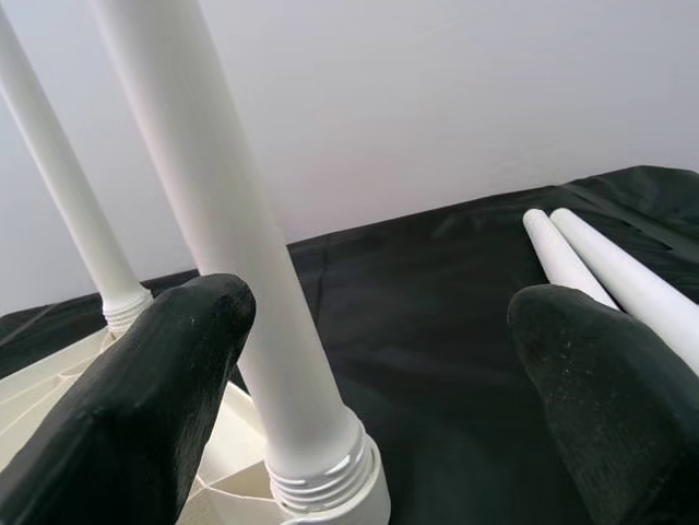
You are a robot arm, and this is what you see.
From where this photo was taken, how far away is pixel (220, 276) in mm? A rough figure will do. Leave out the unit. 98
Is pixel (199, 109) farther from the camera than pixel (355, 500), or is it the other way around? pixel (355, 500)
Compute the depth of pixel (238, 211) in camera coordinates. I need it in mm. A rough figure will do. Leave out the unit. 170
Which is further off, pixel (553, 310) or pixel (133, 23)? pixel (133, 23)
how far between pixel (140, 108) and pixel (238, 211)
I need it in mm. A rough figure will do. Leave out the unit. 50
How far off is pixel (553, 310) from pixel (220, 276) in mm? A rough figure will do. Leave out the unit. 69
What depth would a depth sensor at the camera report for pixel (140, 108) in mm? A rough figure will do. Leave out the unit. 159
